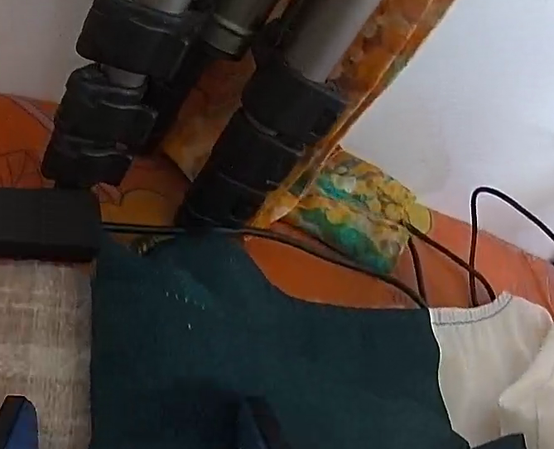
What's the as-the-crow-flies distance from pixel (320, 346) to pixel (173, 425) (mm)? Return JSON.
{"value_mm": 65}
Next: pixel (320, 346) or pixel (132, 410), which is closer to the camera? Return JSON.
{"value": "pixel (132, 410)"}
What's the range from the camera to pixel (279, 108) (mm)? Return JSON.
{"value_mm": 147}
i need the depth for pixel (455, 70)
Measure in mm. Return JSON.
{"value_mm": 231}
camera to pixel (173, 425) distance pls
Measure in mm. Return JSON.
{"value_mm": 119}
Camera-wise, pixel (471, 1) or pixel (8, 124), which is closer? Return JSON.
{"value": "pixel (8, 124)"}
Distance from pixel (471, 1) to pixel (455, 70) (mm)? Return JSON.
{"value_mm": 39}
